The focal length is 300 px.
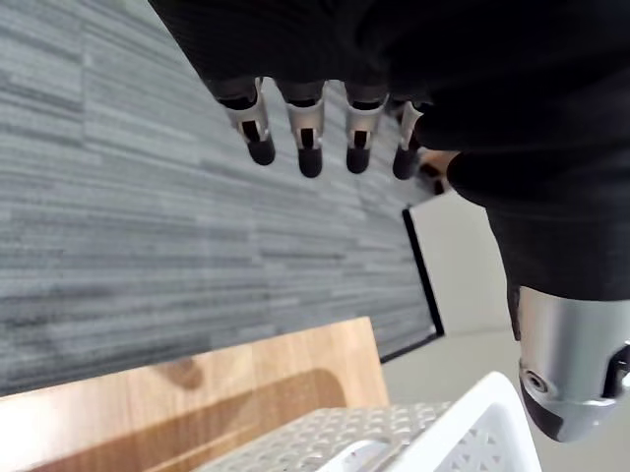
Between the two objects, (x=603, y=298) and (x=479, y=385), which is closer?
(x=603, y=298)

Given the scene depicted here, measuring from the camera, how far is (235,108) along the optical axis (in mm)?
141

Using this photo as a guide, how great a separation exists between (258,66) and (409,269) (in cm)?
149.5

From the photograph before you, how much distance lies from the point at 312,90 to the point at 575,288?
0.11 metres

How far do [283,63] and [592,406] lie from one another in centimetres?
15.2

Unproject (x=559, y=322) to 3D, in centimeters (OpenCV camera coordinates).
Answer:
(7.2, 2.4, 9.2)

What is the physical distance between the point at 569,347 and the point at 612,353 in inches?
0.50

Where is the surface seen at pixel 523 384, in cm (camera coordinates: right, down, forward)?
(8.1, 5.8, 12.1)

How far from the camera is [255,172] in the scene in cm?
91.6

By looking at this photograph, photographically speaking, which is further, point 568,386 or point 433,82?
point 568,386

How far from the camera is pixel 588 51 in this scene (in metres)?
0.04

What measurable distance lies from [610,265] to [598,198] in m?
0.03

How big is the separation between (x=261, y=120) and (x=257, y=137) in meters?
0.01

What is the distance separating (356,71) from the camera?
7.8 cm

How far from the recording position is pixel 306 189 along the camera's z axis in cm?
105.0

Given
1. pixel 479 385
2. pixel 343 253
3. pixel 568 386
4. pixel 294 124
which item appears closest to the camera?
pixel 568 386

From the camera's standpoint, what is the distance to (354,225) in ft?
4.00

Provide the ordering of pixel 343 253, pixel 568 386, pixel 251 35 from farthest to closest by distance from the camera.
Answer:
pixel 343 253 > pixel 568 386 > pixel 251 35

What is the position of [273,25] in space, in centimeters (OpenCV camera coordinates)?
(-1.1, -4.9, 6.6)

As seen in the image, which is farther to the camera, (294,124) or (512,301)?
(294,124)

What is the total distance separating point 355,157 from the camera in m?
0.17

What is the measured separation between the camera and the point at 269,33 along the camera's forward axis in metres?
0.07

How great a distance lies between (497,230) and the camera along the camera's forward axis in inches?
3.02
